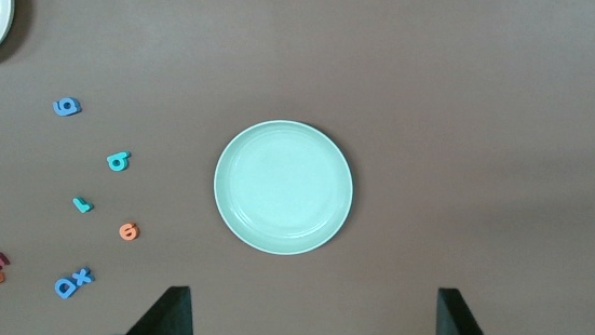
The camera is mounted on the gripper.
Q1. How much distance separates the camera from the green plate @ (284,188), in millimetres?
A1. 615

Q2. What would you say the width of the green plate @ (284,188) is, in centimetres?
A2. 20.0

